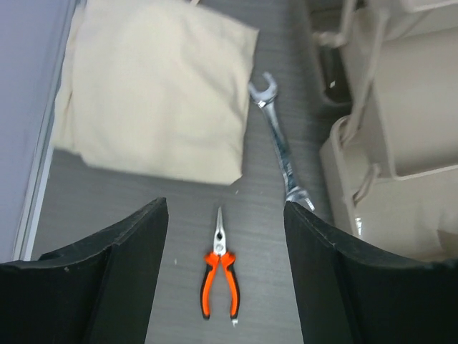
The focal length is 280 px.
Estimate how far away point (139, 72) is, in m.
0.385
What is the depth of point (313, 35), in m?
0.336
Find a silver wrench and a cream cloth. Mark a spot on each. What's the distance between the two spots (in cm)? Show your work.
Silver wrench: pixel (296, 193), depth ≈ 41.8 cm
Cream cloth: pixel (153, 99), depth ≈ 38.9 cm
Difference in the image plane ≈ 24.4 cm
Depth difference = 41.8 - 38.9 = 2.9 cm
Total distance = √(difference in the image plane² + depth difference²) = √(24.4² + 2.9²) = 24.6 cm
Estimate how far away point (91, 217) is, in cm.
42.5
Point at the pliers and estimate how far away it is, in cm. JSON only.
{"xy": [220, 254], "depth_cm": 40.1}
